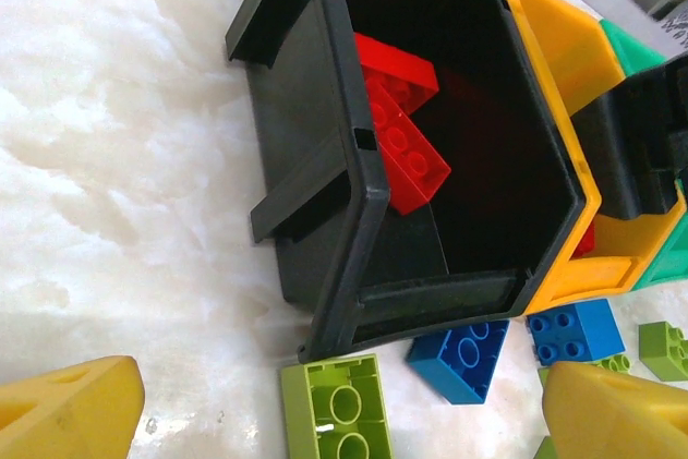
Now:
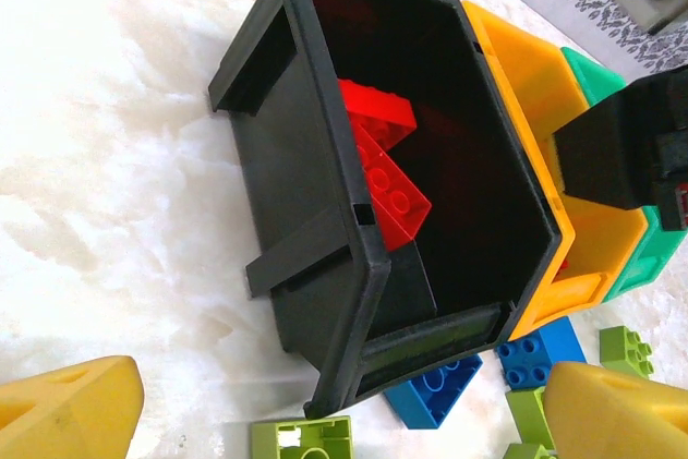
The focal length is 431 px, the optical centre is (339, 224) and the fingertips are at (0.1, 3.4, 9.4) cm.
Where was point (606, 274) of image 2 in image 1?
[637, 259]
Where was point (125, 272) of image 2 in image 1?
[165, 248]
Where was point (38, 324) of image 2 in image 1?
[85, 295]
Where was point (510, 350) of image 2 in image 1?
[544, 325]
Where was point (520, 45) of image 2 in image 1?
[554, 11]
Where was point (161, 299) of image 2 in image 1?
[200, 275]
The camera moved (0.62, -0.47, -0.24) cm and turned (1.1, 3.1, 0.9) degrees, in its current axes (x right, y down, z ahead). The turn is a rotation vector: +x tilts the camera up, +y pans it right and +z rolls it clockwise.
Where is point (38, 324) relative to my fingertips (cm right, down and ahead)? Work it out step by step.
Same point in image 1: (85, 295)
Lens distortion: small
With the camera's turn undone = (85, 295) rotated by (-1.1, -3.1, -0.9) degrees = (53, 310)
Disparity in x = 53 - 38 = 15 px
Pixels from centre = 53 - 339 = -286 px
Depth = (focal length * move right - pixels from centre * move ahead) / disparity = (431 * 0.62 - (-286) * (-0.24)) / 15 = (267.22 - 68.64) / 15 = 198.58 / 15 = 13.2 cm
Right of the camera: about -9.4 cm
Down from the camera: about 3.1 cm
Offset = (right, down, depth) - fingertips = (-9.4, 3.1, 13.2) - (0.1, 3.4, 9.4) = (-9.5, -0.3, 3.8) cm
Between the fingers? no
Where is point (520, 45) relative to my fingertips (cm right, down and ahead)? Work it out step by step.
Same point in image 1: (554, 11)
Lens distortion: too large to triangulate
Depth: about 27.1 cm
Right of the camera: about 11.5 cm
Down from the camera: about -11.4 cm
Offset = (right, down, depth) - fingertips = (11.5, -11.4, 27.1) - (0.1, 3.4, 9.4) = (11.4, -14.8, 17.7) cm
Between the fingers? no
